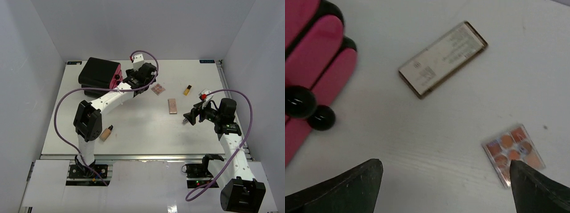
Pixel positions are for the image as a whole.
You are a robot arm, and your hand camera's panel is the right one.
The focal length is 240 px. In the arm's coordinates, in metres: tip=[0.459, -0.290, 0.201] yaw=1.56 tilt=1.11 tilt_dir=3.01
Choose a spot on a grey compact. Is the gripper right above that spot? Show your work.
Grey compact: pixel (443, 59)
Going straight down, the gripper lands at: (417, 178)
Offset right in the picture ≈ 0.028 m
Offset up in the picture ≈ 0.164 m
Picture right, in the arm's axes = (cos(yaw), sin(yaw)) = (cos(1.56), sin(1.56)) = (0.011, 1.000)
Picture up, in the arm's axes = (-sin(yaw), cos(yaw)) = (-1.000, 0.011)
Move = offset right × picture right + offset up × picture up = 0.028 × (0.011, 1.000) + 0.164 × (-1.000, 0.011) = (-0.164, 0.030) m
Target = tip + move = (0.459, -0.290) + (-0.164, 0.030) = (0.295, -0.260) m
Distance to move = √((-0.164)² + 0.030²) = 0.167 m
Lined up (within 0.02 m)? 0.167 ≥ 0.02, so no
